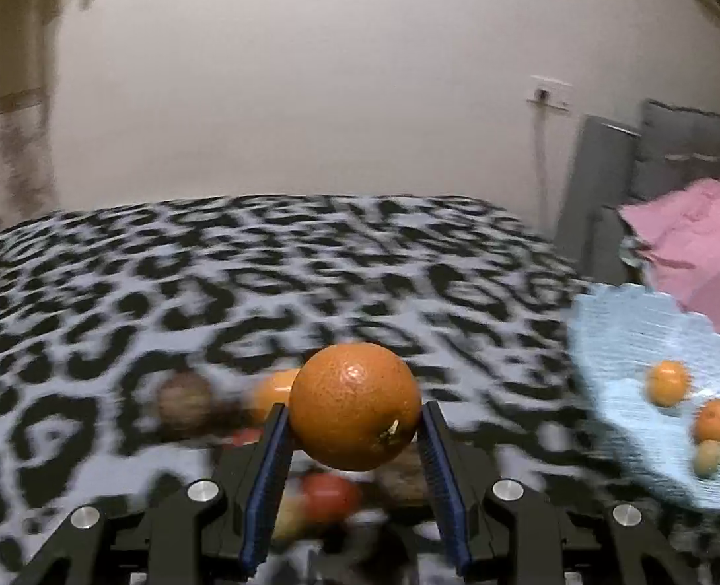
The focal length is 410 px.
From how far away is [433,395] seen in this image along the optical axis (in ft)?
0.815

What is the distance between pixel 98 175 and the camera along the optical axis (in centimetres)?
98.4

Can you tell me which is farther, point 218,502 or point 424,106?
point 424,106

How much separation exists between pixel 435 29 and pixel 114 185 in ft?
3.377

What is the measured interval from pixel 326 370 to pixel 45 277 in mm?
347

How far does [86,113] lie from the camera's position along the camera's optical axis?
0.882 metres

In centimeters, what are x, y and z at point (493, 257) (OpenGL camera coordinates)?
(14.1, 3.8, -41.4)

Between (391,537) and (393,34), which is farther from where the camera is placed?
(393,34)

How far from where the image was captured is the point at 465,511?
0.237 feet

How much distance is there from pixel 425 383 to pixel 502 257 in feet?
0.713

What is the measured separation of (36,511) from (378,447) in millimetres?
193

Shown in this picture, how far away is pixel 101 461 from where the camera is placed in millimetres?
176

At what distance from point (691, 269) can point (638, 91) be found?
0.748 meters

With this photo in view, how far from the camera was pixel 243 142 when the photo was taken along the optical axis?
1.043 meters

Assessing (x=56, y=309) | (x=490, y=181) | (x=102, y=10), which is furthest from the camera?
(x=490, y=181)

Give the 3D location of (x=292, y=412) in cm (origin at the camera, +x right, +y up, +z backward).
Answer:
(-1.9, -3.4, -11.2)

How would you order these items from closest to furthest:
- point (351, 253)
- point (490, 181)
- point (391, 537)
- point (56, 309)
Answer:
point (391, 537) → point (56, 309) → point (351, 253) → point (490, 181)

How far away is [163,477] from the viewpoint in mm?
179

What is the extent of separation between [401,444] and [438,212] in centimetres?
41.8

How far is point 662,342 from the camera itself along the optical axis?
285 mm

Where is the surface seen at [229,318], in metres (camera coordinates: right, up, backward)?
(-0.094, -0.018, -0.282)

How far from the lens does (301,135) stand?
1066 millimetres
